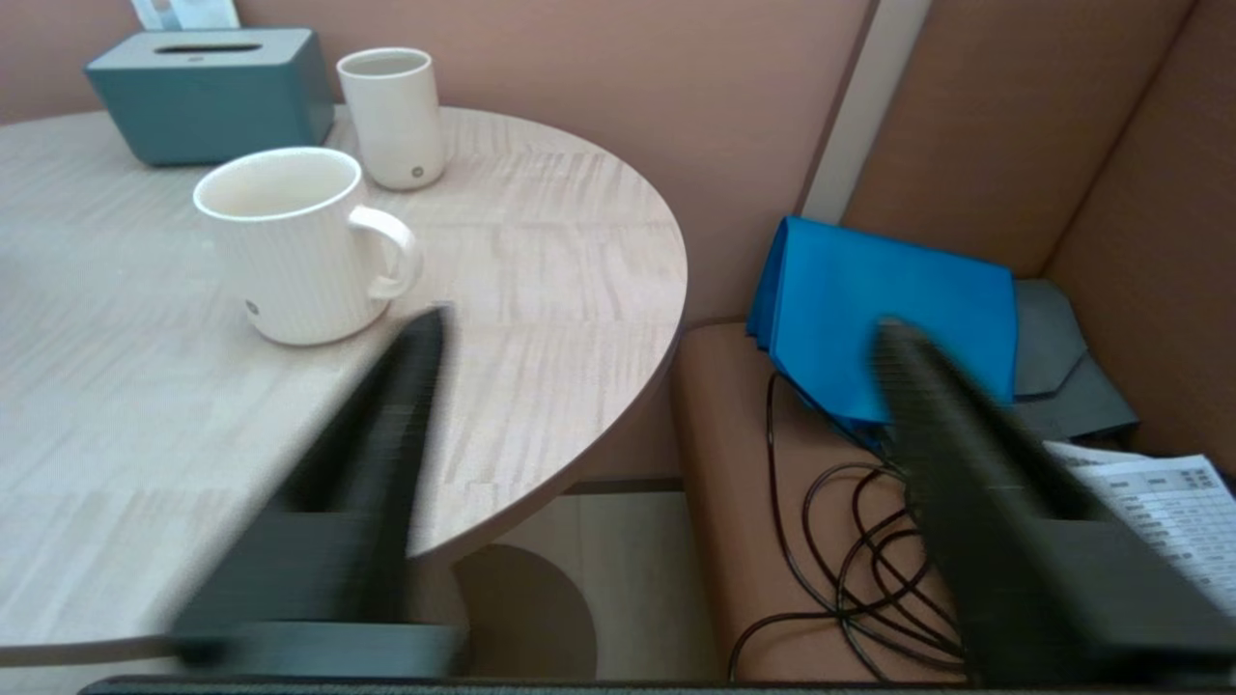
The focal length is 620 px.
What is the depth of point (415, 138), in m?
0.522
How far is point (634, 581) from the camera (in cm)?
103.2
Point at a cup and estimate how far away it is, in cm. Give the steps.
Location: (300, 251)
Endpoints: (252, 153), (364, 328)
Apparent size = √((364 - 252)² + (328 - 153)²) = 208 px
Actual size ≈ 12.8 cm
Depth = focal length × actual size / apparent size = 620 × 12.8 / 208 = 38.2 cm
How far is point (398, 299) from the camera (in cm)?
43.2
